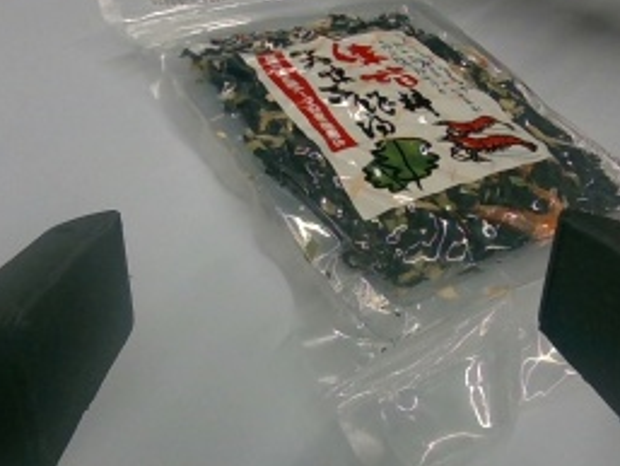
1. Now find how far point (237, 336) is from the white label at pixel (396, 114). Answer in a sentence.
The white label at pixel (396, 114) and point (237, 336) are 0.125 metres apart.
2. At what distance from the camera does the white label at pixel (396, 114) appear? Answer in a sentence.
Relative to the camera, the white label at pixel (396, 114) sits at a depth of 0.237 metres.
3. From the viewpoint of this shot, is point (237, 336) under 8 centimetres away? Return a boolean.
False
